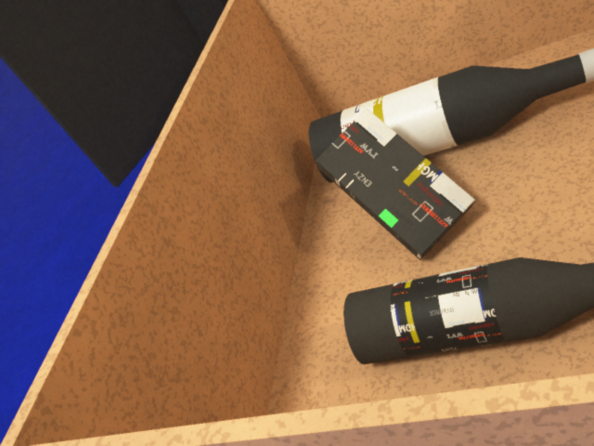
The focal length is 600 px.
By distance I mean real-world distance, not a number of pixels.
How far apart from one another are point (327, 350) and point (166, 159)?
0.723 ft

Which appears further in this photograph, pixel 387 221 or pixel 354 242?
pixel 354 242

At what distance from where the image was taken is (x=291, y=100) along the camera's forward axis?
0.752 meters

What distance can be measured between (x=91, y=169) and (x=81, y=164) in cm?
5.6

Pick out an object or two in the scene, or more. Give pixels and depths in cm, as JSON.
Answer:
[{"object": "box", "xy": [394, 183], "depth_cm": 55.9}, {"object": "monitor", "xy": [107, 67], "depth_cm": 80.0}, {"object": "bottle", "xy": [458, 104], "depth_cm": 60.5}]

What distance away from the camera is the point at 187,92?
0.536 metres

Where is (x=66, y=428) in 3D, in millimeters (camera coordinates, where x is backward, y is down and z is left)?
(-332, 114, 128)

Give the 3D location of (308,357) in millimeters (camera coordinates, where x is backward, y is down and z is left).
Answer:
(-546, 122, -11)

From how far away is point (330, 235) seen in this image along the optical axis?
65.3 centimetres

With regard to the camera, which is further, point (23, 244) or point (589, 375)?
point (23, 244)

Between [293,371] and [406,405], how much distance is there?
33.8 centimetres

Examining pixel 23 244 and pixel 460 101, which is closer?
pixel 460 101

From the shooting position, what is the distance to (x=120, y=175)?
818 mm

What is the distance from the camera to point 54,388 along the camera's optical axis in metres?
0.332

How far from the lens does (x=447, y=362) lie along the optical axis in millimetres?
474

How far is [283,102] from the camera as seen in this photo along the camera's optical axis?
72.7 centimetres

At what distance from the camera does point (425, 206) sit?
0.549 metres

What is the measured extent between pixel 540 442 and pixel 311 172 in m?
0.568
